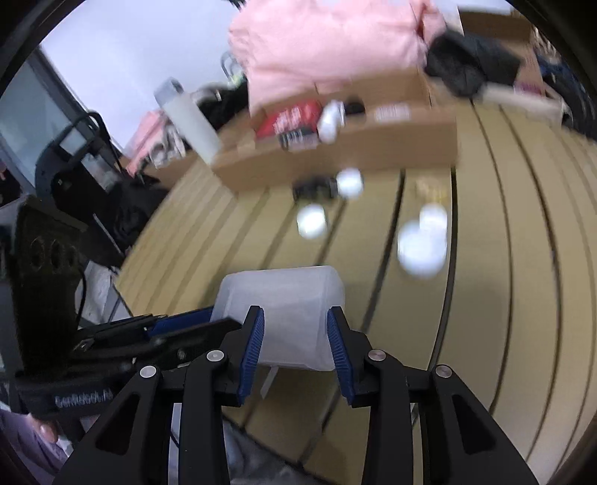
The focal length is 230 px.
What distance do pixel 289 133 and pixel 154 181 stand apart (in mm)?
1012

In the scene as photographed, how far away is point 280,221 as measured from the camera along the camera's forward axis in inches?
10.42

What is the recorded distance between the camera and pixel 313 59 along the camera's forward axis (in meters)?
0.303

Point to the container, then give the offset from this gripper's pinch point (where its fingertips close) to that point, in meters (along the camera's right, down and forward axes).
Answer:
[291, 302], offset (-0.003, -0.007, 0.004)

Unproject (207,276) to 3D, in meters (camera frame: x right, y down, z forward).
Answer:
(-0.108, 0.029, 0.270)

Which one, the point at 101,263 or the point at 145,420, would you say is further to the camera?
the point at 101,263

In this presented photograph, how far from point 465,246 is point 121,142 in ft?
5.951

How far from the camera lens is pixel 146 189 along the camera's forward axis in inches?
28.49

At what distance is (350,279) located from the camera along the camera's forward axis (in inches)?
7.44

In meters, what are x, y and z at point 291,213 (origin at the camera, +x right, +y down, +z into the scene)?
(-0.003, -0.046, 0.263)

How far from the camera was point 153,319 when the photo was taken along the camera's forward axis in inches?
5.33

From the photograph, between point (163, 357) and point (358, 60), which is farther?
point (358, 60)

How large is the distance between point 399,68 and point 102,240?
3.624 ft

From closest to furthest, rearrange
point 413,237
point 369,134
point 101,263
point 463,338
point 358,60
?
point 463,338 → point 413,237 → point 369,134 → point 358,60 → point 101,263

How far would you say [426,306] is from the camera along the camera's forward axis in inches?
5.83

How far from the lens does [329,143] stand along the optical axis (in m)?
0.220

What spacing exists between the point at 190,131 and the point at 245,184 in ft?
0.787

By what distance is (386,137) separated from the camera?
194 mm
